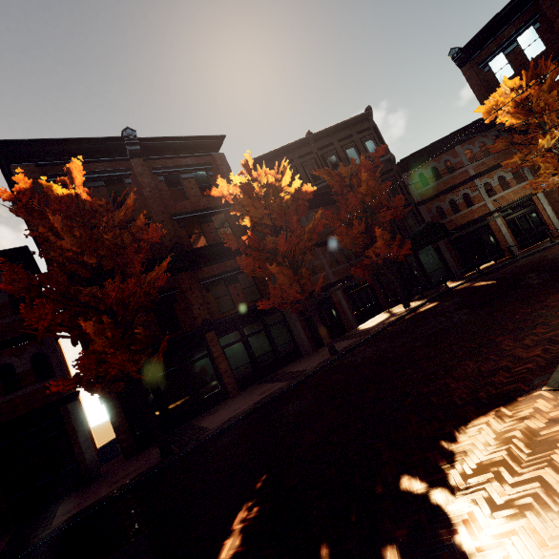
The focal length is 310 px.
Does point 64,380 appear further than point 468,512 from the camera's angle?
Yes

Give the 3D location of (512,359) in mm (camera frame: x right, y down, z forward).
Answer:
(4986, 1701, 6486)

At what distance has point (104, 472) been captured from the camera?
12.2 meters

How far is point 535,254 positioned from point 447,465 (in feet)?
64.2

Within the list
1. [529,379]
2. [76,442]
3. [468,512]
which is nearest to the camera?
[468,512]

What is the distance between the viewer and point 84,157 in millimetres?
15889

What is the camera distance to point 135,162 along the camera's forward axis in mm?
16977

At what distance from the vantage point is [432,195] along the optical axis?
22616mm

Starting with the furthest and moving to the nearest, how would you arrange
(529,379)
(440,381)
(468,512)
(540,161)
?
(540,161) → (440,381) → (529,379) → (468,512)

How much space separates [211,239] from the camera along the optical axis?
17908 millimetres

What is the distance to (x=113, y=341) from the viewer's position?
9.90 m

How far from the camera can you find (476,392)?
5825 millimetres

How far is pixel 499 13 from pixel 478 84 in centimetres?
393

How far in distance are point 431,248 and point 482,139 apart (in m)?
8.50

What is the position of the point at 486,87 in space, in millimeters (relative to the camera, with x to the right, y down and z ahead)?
(15140, -14025, 22208)

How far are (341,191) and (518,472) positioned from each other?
18.0m

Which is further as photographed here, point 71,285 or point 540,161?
point 540,161

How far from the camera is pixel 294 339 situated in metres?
18.2

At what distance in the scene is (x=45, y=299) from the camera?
10.6 m

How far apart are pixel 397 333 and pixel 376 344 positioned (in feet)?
4.02

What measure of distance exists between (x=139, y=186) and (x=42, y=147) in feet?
14.4

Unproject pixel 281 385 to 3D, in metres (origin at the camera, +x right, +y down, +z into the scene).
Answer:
(0.11, 4.61, 13.21)

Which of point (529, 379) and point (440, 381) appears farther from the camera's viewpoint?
point (440, 381)
